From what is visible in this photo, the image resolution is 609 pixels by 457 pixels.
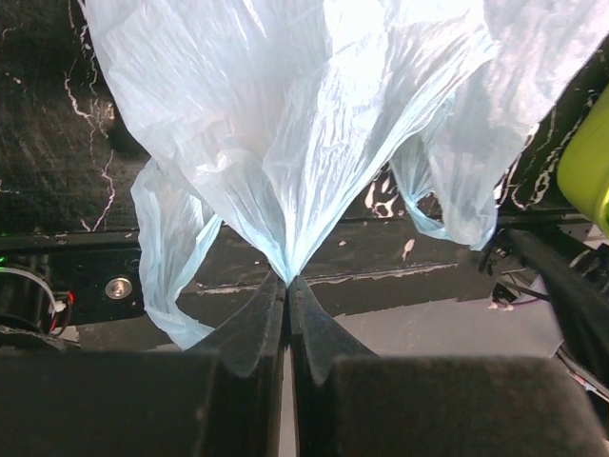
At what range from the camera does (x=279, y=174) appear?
0.440 ft

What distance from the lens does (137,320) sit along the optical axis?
0.353 meters

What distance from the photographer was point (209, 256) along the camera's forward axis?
356 millimetres

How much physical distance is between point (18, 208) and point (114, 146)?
0.251 feet

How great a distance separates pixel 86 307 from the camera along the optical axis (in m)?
0.327

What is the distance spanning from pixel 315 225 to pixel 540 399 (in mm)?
102

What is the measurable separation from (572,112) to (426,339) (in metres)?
0.327

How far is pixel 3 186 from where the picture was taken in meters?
0.261

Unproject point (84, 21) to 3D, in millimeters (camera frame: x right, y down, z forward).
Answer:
(-130, -122, 238)

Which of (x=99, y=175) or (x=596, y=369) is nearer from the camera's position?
(x=596, y=369)

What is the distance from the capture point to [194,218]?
0.699ft

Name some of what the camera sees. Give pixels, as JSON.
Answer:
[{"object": "bag", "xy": [305, 125]}]

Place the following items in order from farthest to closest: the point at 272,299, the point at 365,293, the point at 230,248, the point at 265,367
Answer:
the point at 365,293 > the point at 230,248 > the point at 272,299 > the point at 265,367

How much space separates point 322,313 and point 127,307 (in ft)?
0.947

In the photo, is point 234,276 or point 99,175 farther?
point 234,276

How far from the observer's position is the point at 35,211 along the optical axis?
0.905 ft

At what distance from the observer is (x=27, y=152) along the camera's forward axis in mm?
257

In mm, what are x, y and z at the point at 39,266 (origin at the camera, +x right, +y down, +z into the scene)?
(-192, 27, 290)
